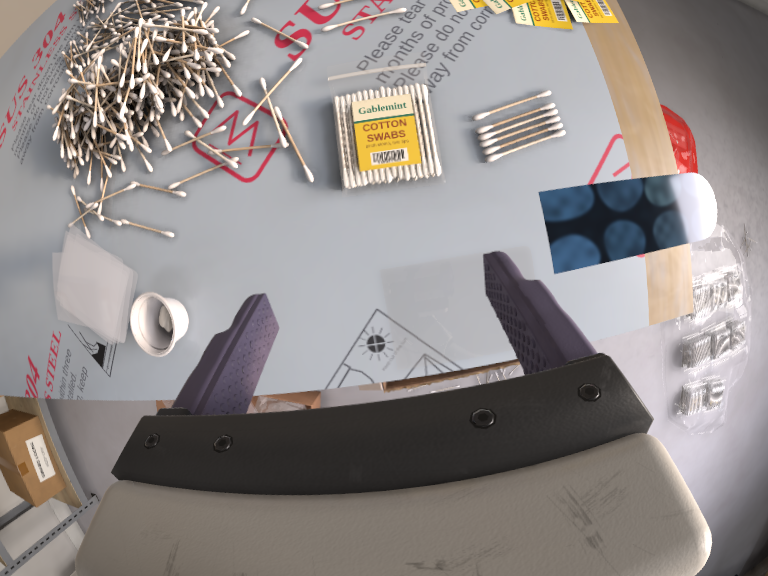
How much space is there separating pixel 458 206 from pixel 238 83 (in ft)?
0.704

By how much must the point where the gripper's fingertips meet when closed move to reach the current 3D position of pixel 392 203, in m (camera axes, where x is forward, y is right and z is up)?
(0.099, 0.010, 0.064)

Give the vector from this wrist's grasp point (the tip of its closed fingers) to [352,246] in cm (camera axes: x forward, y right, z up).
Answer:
(10.4, -1.9, 3.3)

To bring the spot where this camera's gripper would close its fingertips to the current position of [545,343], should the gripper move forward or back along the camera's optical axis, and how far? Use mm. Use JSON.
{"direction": "back", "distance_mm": 65}

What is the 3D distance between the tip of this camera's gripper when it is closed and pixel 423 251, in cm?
11.0

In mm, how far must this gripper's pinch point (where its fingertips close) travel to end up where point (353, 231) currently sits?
114

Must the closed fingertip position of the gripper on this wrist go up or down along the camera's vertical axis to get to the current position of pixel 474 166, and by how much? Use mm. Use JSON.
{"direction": "up", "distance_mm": 92}

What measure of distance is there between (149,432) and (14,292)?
1.698 ft

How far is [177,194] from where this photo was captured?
25.9cm

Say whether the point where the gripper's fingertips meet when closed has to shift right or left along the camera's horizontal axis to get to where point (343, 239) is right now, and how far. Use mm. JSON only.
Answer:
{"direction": "left", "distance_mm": 26}

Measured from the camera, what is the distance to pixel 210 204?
262 millimetres

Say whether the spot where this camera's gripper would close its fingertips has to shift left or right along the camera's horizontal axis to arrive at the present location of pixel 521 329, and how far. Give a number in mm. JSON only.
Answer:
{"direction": "right", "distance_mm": 47}

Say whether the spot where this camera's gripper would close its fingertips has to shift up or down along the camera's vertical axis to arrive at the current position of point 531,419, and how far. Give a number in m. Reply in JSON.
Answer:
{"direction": "down", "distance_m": 0.020}

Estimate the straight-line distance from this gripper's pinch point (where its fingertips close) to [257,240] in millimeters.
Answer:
150

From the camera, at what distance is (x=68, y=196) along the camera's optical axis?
27.4 cm

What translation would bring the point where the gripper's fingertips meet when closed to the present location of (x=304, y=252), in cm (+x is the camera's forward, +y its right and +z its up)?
(10.7, -5.6, 2.9)

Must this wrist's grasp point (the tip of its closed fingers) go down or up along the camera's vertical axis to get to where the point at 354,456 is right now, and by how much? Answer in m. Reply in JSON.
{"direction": "down", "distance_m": 0.026}

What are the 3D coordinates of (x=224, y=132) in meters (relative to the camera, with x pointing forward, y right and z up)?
(0.255, -0.134, 0.131)

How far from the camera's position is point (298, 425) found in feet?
0.207

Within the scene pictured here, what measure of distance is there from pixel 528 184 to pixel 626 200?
9.2 centimetres
